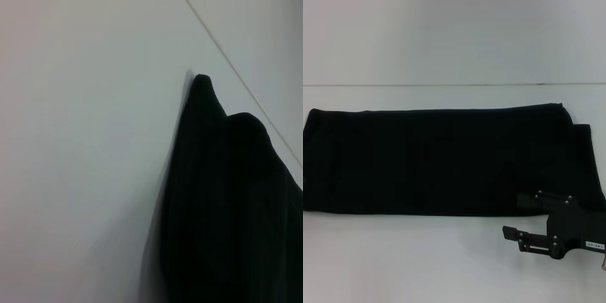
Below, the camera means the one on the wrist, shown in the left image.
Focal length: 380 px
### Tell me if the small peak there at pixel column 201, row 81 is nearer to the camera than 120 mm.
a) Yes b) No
b

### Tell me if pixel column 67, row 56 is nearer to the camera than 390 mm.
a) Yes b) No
a

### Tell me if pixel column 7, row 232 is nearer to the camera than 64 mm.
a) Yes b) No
b

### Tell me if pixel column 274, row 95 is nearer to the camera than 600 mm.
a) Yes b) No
a

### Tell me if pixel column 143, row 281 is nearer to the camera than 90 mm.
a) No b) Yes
a

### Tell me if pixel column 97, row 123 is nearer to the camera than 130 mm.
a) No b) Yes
a

